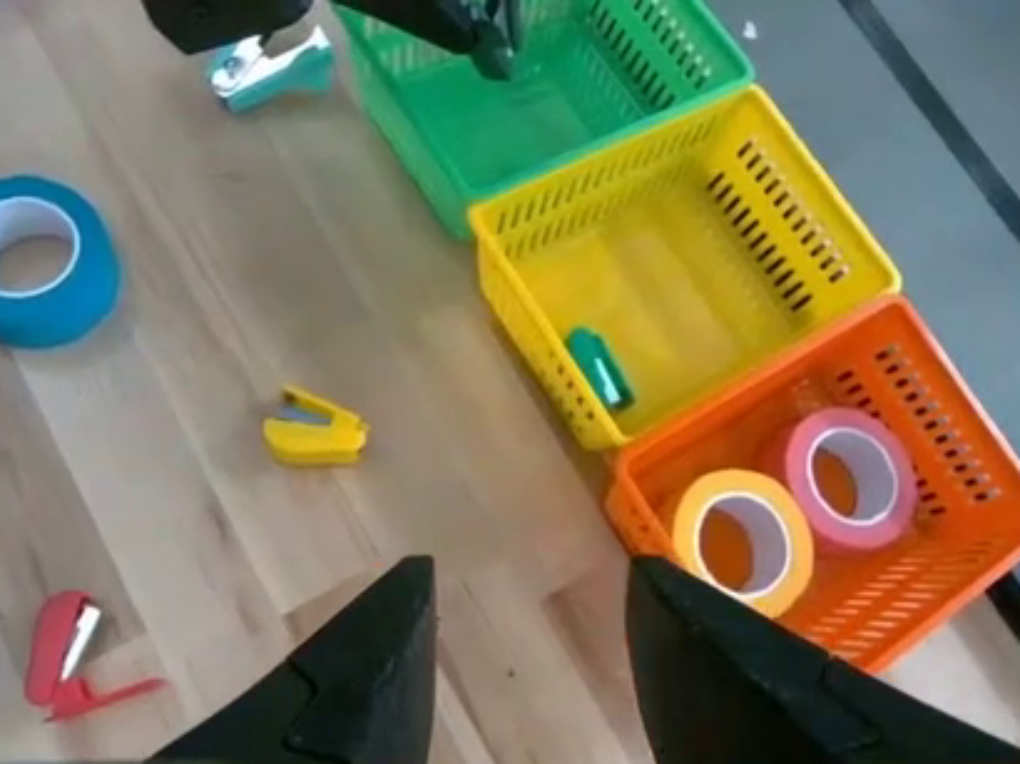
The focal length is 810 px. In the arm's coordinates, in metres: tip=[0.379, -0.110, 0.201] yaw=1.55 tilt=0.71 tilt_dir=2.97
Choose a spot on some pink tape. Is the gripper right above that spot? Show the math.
Pink tape: at (849, 474)
Going straight down, the gripper lands at: (421, 683)
Error right in the picture: about 0.184 m
Error up in the picture: about 0.089 m
Picture right, in the arm's axes = (cos(yaw), sin(yaw)) = (cos(1.55), sin(1.55)) = (0.021, 1.000)
Picture up, in the arm's axes = (-sin(yaw), cos(yaw)) = (-1.000, 0.021)
Move = error right * picture right + error up * picture up = 0.184 * (0.021, 1.000) + 0.089 * (-1.000, 0.021) = (-0.085, 0.186) m
New position = tip + move = (0.379, -0.110) + (-0.085, 0.186) = (0.294, 0.076) m
Length of the move = sqrt((-0.085)^2 + 0.186^2) = 0.205 m
Lined up (within 0.02 m)? 0.205 >= 0.02, so no
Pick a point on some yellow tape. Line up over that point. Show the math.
Yellow tape: at (727, 541)
Going straight down, the gripper lands at: (421, 683)
Error right in the picture: about 0.128 m
Error up in the picture: about 0.059 m
Picture right, in the arm's axes = (cos(yaw), sin(yaw)) = (cos(1.55), sin(1.55)) = (0.021, 1.000)
Picture up, in the arm's axes = (-sin(yaw), cos(yaw)) = (-1.000, 0.021)
Move = error right * picture right + error up * picture up = 0.128 * (0.021, 1.000) + 0.059 * (-1.000, 0.021) = (-0.056, 0.129) m
New position = tip + move = (0.379, -0.110) + (-0.056, 0.129) = (0.323, 0.019) m
Length of the move = sqrt((-0.056)^2 + 0.129^2) = 0.141 m
Lined up already (within 0.02 m)? 0.141 >= 0.02, so no
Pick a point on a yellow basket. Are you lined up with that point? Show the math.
Yellow basket: at (700, 237)
Going straight down, the gripper lands at: (421, 683)
Error right in the picture: about 0.129 m
Error up in the picture: about 0.206 m
Picture right, in the arm's axes = (cos(yaw), sin(yaw)) = (cos(1.55), sin(1.55)) = (0.021, 1.000)
Picture up, in the arm's axes = (-sin(yaw), cos(yaw)) = (-1.000, 0.021)
Move = error right * picture right + error up * picture up = 0.129 * (0.021, 1.000) + 0.206 * (-1.000, 0.021) = (-0.203, 0.133) m
New position = tip + move = (0.379, -0.110) + (-0.203, 0.133) = (0.176, 0.023) m
Length of the move = sqrt((-0.203)^2 + 0.133^2) = 0.243 m
Lined up (within 0.02 m)? 0.243 >= 0.02, so no
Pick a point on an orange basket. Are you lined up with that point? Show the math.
Orange basket: at (949, 426)
Going straight down, the gripper lands at: (421, 683)
Error right in the picture: about 0.213 m
Error up in the picture: about 0.101 m
Picture right, in the arm's axes = (cos(yaw), sin(yaw)) = (cos(1.55), sin(1.55)) = (0.021, 1.000)
Picture up, in the arm's axes = (-sin(yaw), cos(yaw)) = (-1.000, 0.021)
Move = error right * picture right + error up * picture up = 0.213 * (0.021, 1.000) + 0.101 * (-1.000, 0.021) = (-0.097, 0.215) m
New position = tip + move = (0.379, -0.110) + (-0.097, 0.215) = (0.282, 0.105) m
Length of the move = sqrt((-0.097)^2 + 0.215^2) = 0.236 m
Lined up (within 0.02 m)? 0.236 >= 0.02, so no
